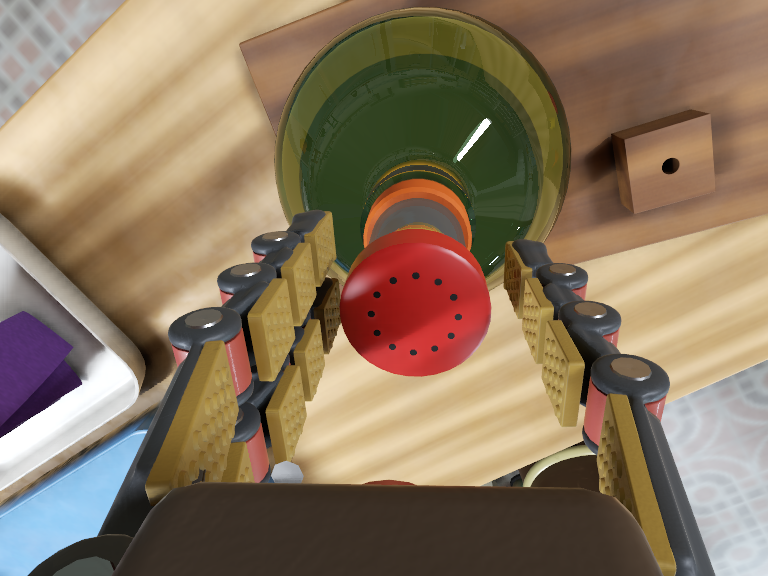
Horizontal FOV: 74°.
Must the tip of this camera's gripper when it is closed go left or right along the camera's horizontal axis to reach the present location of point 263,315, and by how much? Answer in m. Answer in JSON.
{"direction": "left", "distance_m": 0.038}

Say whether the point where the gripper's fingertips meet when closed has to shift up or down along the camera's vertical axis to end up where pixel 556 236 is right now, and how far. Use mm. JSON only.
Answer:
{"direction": "up", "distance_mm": 45}

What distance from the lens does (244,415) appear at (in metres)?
0.12

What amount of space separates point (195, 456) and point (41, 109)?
1.591 feet

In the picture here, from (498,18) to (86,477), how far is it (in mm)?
674

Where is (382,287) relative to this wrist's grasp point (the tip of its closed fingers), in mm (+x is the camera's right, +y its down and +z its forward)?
(-12, 0, -20)

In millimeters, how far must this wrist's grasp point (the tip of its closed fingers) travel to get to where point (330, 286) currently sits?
35

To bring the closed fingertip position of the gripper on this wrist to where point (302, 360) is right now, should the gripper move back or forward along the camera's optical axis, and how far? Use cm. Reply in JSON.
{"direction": "back", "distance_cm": 2.3}

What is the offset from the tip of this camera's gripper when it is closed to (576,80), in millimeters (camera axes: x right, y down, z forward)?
(136, -160, 220)

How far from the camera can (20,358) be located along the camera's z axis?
1.635ft

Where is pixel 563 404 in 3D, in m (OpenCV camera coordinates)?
(0.041, 0.026, 0.114)

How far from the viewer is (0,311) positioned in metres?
0.53

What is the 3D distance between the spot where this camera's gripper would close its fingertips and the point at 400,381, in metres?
0.38

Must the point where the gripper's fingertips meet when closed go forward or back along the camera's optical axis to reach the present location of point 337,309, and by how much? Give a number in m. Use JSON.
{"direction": "forward", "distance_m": 0.020}

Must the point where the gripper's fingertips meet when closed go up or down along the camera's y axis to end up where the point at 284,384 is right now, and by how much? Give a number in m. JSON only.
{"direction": "down", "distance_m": 0.025}

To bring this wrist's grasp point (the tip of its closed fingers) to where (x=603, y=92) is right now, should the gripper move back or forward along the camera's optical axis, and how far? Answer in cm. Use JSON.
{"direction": "forward", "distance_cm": 22.2}

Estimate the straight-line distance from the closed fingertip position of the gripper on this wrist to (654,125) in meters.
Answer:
0.31

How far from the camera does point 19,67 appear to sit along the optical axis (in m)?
1.25

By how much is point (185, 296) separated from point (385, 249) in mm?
417

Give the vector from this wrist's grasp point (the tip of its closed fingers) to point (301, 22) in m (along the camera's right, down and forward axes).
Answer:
(-0.075, -0.202, 0.217)
